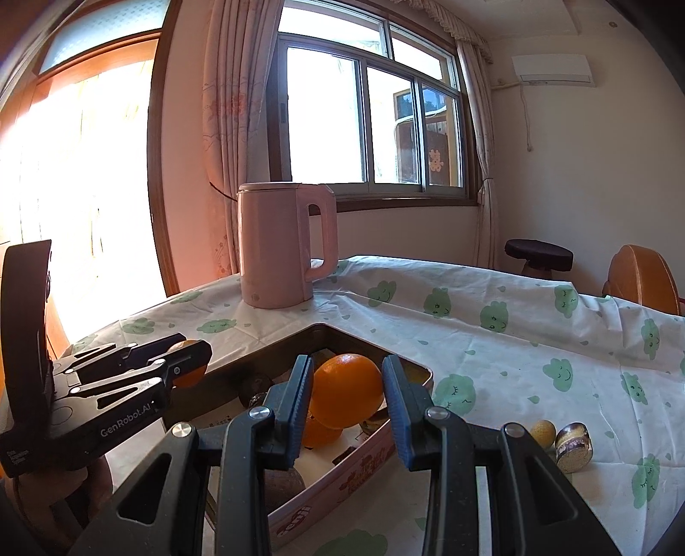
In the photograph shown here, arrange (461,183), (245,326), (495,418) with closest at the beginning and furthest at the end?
(495,418), (245,326), (461,183)

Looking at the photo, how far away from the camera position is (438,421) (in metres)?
0.069

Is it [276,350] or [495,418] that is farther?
[276,350]

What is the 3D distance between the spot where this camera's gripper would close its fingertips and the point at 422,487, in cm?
11.6

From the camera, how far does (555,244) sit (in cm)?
176.1

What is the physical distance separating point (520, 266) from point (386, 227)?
1.334 meters

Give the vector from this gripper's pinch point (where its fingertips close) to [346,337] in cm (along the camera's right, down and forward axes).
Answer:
(0.0, 0.8, 14.4)

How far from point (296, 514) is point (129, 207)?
1.191 m

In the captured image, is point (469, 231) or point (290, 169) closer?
point (290, 169)

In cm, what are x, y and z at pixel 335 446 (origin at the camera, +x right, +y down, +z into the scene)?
(-0.9, 12.3, 18.7)

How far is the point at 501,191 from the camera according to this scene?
2.046 metres

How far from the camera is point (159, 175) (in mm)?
786

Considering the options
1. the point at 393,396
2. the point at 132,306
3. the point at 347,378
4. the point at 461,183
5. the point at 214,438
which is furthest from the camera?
the point at 461,183

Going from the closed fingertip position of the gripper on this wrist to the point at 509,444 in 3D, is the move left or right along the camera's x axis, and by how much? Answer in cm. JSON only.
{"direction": "right", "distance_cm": 4.6}

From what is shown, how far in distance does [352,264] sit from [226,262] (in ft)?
2.260

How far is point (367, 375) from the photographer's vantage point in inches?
4.46

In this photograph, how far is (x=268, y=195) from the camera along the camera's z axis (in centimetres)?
38.6

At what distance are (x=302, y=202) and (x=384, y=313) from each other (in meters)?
0.221

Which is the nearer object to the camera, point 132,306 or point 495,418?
point 495,418

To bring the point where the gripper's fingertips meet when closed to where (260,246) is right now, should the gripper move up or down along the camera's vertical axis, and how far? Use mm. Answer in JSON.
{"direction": "up", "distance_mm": 117}

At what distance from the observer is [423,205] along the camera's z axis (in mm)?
1667

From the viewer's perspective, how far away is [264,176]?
3.435ft

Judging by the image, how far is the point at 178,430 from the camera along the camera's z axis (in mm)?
62

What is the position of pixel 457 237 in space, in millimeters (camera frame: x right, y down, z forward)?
(916, -472, 1981)

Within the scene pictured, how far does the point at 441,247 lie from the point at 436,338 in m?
1.727

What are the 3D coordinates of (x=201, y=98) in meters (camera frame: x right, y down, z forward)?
(-0.594, -0.811, 0.730)

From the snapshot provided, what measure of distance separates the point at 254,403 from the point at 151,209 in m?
1.043
